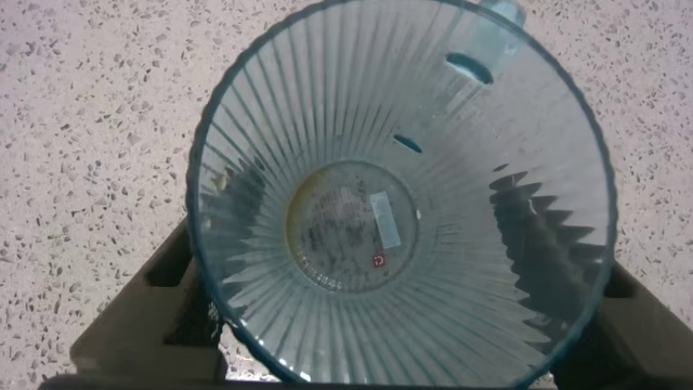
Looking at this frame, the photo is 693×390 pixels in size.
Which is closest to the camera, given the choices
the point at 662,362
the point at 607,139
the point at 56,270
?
the point at 662,362

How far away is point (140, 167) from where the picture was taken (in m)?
0.168

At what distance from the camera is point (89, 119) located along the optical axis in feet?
0.557

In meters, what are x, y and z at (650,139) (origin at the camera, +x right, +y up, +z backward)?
(0.172, 0.033, -0.195)

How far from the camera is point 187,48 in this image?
0.589 ft

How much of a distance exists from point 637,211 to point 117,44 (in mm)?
286

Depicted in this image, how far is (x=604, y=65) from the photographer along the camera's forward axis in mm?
199

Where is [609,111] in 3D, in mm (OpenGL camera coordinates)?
(149, 49, -195)

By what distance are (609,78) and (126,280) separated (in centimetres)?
27.5

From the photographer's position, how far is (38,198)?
162 millimetres

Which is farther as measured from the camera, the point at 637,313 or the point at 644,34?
the point at 644,34

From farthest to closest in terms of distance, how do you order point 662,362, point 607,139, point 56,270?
point 607,139 → point 56,270 → point 662,362

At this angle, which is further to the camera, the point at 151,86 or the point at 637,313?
the point at 151,86

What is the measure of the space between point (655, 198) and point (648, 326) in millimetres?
163

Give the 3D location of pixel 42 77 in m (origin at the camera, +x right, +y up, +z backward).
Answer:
(-0.148, 0.060, -0.171)

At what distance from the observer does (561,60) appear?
0.197 m

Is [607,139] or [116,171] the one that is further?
[607,139]

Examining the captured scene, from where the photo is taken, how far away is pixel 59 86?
0.561 feet

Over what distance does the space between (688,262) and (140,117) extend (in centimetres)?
29.3

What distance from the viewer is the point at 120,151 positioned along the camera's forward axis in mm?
169

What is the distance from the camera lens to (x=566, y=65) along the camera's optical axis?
0.197 meters

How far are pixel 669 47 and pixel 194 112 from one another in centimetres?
27.2

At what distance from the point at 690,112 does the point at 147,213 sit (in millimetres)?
298
